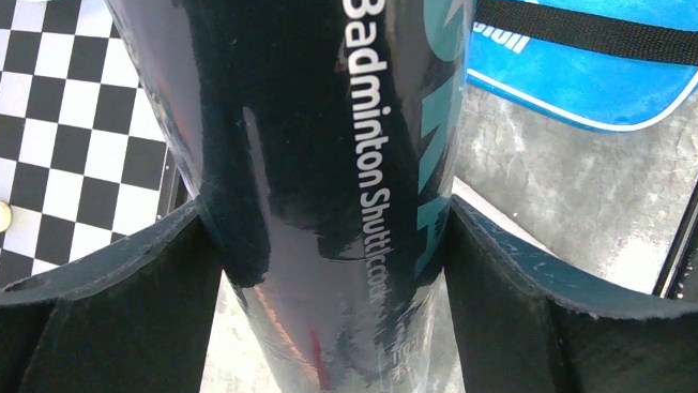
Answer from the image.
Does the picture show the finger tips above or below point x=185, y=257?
above
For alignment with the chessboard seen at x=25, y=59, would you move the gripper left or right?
left
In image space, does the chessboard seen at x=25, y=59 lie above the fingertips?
yes
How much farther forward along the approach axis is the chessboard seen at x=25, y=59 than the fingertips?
roughly 21.1 cm
